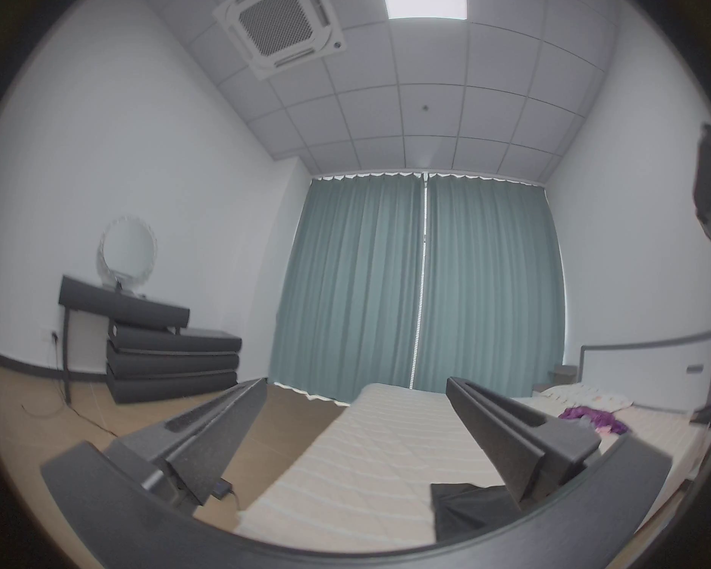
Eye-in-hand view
**Question:** At what distance from the camera does pixel column 480, row 317 appear?
a: 0.9 meters b: 1.7 meters c: 0.2 meters d: 0.5 meters
**Answer:** b

**Question:** How far from the camera would you say pixel column 202, row 266 is?
a: 0.6 meters b: 0.3 meters c: 1.7 meters d: 1.0 meters
**Answer:** c

**Question:** Depth estimate for pixel column 340, row 322, please.
a: 3.5 meters b: 2.1 meters c: 5.8 meters d: 9.6 meters
**Answer:** b

**Question:** distance camera pixel column 284, row 307
a: 2.3 meters b: 4.3 meters
**Answer:** a

**Question:** Pixel column 426, row 193 is how far from the camera?
a: 2.2 meters b: 3.3 meters
**Answer:** a

**Question:** What depth does the camera see pixel column 495, row 159 at?
a: 3.2 meters b: 1.8 meters c: 1.0 meters
**Answer:** b

**Question:** Could you estimate how far pixel column 380, row 123 is from the camera?
a: 0.8 meters b: 1.7 meters c: 0.4 meters
**Answer:** b

